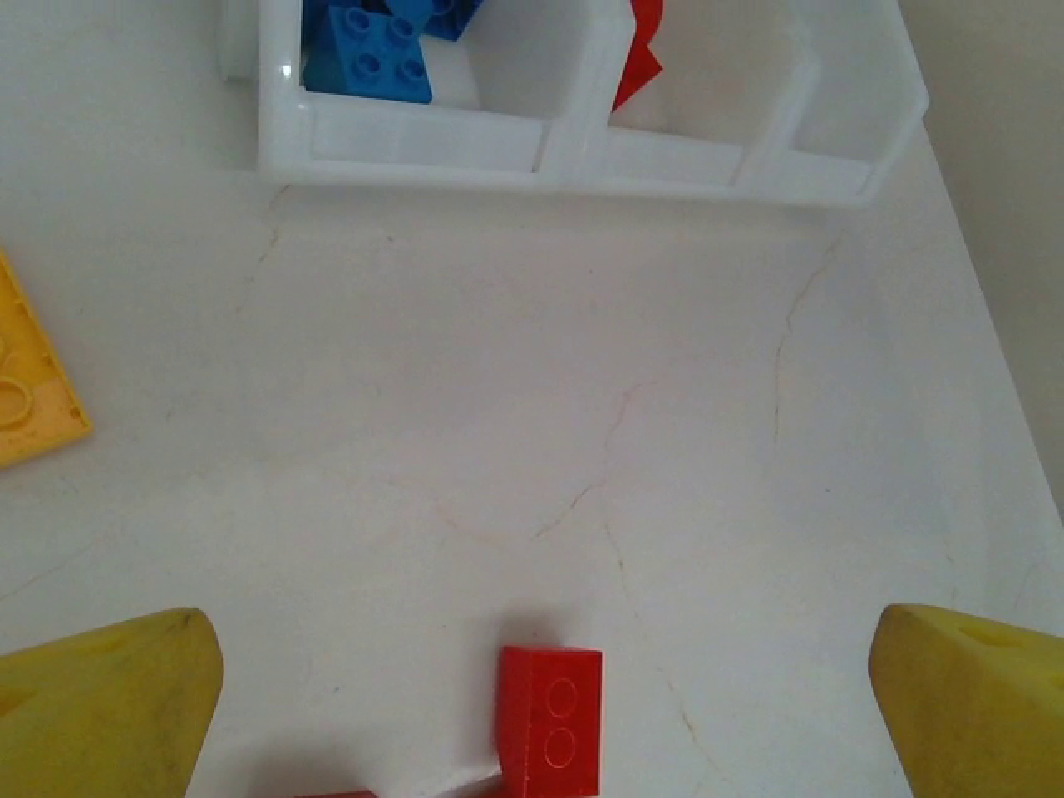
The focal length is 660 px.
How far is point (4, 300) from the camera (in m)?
0.178
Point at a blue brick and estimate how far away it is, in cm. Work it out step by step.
Pixel: (363, 54)
Opposite edges: (311, 47), (423, 59)
Apparent size = √((423 - 311)² + (59 - 47)²) = 113 px
Real size ≈ 3.9 cm
Depth = focal length · real size / apparent size = 660 · 3.9 / 113 = 22.8 cm
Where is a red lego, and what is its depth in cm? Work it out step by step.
Pixel: (549, 710)
Opposite edges: (496, 721), (599, 724)
Apparent size = √((599 - 496)² + (724 - 721)²) = 103 px
Real size ≈ 3.7 cm
Depth = focal length · real size / apparent size = 660 · 3.7 / 103 = 23.7 cm
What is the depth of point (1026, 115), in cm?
54.5
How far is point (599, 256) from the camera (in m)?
0.314
